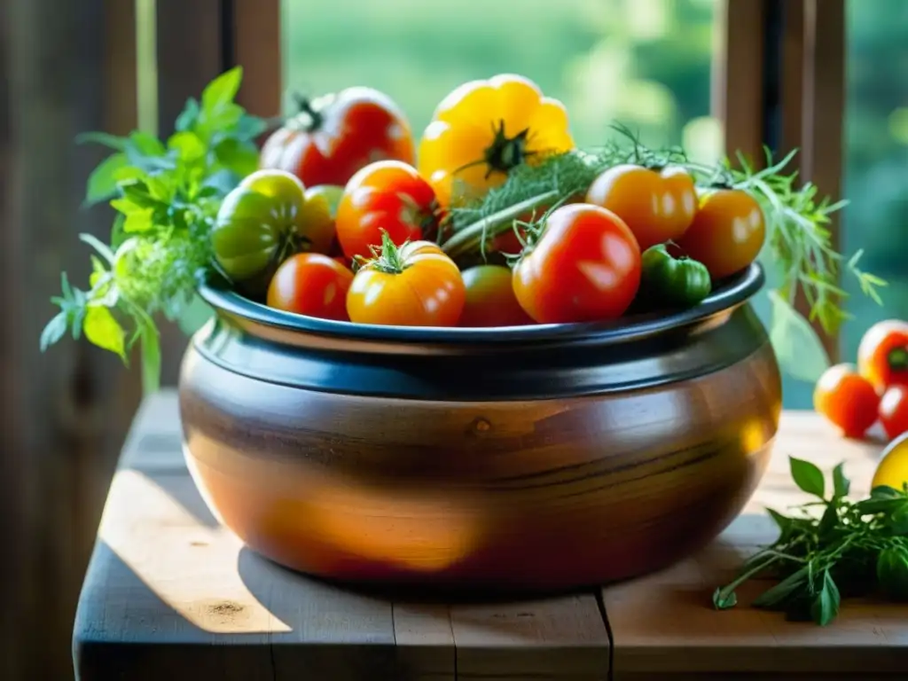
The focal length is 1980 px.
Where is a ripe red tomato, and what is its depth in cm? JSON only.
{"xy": [339, 136], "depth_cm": 121.1}
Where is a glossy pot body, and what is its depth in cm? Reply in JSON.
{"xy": [480, 443], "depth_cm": 98.5}
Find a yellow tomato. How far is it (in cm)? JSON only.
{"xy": [489, 136], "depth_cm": 114.4}
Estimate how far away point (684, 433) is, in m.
1.022
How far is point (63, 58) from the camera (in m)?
1.559
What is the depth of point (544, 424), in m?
0.990
